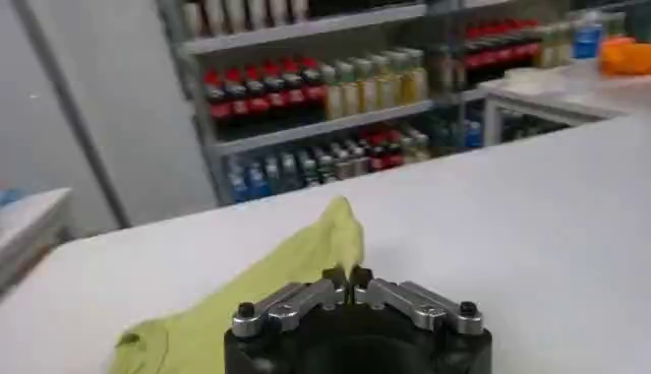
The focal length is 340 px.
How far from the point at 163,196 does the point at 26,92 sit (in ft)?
2.408

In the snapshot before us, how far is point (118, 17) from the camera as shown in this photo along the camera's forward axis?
147.5cm

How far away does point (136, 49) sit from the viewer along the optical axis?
1532 millimetres

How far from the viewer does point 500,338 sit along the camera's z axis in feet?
0.949

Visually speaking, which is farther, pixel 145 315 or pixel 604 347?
pixel 145 315

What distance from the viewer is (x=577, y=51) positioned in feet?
3.013

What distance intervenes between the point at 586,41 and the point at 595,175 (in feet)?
1.990

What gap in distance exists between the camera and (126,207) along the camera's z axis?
180.2 cm

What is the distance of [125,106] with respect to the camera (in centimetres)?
161.2

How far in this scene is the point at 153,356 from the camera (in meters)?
0.313

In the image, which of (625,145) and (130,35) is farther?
(130,35)

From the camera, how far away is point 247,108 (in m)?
1.219

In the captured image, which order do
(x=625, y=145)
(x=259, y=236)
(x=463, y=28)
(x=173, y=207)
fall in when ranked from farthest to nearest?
(x=173, y=207) > (x=463, y=28) > (x=625, y=145) > (x=259, y=236)

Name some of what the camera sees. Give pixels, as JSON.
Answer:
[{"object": "lime T-shirt", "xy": [267, 275]}]

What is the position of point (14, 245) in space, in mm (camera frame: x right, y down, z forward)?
(-592, 103, 634)

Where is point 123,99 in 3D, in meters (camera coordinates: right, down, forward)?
(-0.975, -0.443, 1.600)

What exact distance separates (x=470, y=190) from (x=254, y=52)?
3.950 feet

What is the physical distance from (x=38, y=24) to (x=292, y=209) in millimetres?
1640
